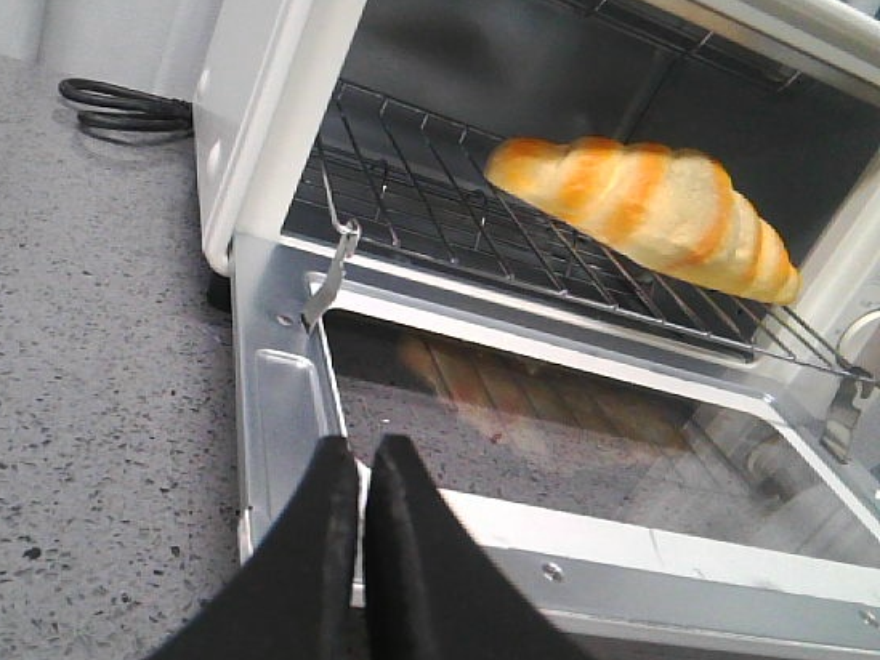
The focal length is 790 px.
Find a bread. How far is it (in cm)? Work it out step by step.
Pixel: (664, 205)
Endpoints: (494, 153), (782, 245)
Size in the image = √((782 − 494)² + (245 − 153)²) = 302 px
Actual size ≈ 13.6 cm
Depth = focal length × actual size ÷ size in the image = 790 × 13.6 ÷ 302 = 35.6 cm
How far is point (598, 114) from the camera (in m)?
0.580
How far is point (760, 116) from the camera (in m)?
0.472
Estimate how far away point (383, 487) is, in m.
0.093
